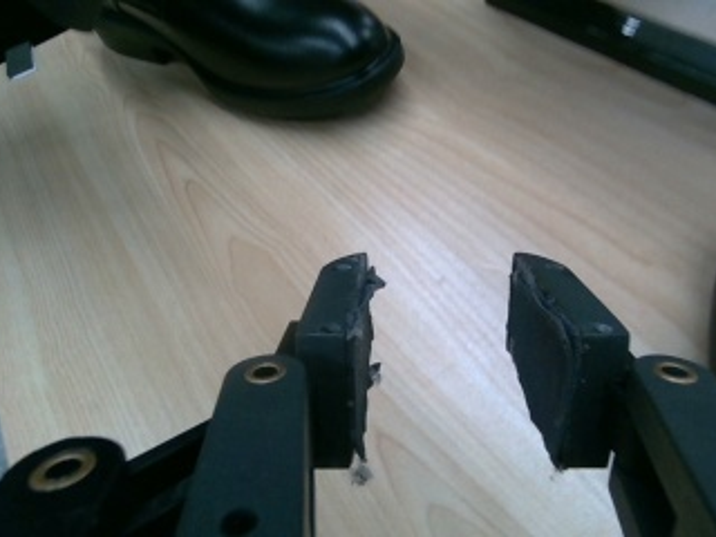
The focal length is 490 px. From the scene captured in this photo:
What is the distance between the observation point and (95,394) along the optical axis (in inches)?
8.81

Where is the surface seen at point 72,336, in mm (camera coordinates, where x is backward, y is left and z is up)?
(-246, 137, -33)

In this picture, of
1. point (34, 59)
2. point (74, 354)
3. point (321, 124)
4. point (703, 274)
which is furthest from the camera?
point (34, 59)

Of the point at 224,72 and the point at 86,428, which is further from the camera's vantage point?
the point at 224,72

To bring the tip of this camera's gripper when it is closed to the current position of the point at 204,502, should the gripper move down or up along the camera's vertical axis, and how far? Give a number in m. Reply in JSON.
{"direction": "down", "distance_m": 0.018}

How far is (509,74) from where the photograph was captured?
27.6 cm

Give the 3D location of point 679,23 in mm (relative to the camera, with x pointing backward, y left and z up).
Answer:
(-266, -188, 144)

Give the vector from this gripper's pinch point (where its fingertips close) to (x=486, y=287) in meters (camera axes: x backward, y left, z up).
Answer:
(-0.093, -0.036, -0.002)

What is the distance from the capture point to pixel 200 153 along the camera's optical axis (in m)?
0.302

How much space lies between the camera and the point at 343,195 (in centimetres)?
25.4

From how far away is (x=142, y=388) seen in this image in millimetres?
219

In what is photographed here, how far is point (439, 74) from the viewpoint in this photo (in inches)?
11.45

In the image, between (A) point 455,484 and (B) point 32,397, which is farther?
(B) point 32,397

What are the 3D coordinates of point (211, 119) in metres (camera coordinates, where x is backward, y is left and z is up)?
(-0.319, 0.093, 0.095)

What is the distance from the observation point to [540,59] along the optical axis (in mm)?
278

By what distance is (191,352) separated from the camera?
22.4 centimetres

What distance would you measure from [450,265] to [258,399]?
160 millimetres

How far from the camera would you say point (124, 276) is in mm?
260

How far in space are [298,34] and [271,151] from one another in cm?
6.5

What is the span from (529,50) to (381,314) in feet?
0.633

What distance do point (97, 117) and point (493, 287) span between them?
30.2 cm

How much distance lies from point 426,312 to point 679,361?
0.139 m

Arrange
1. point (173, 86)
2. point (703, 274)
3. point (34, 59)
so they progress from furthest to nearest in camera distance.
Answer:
point (34, 59) → point (173, 86) → point (703, 274)

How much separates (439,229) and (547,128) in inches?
3.28

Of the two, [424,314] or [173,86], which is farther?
[173,86]

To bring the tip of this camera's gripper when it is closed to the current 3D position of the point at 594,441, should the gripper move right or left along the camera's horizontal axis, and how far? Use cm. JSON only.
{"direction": "right", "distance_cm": 1.9}

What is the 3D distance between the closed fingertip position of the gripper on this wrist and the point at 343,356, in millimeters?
43
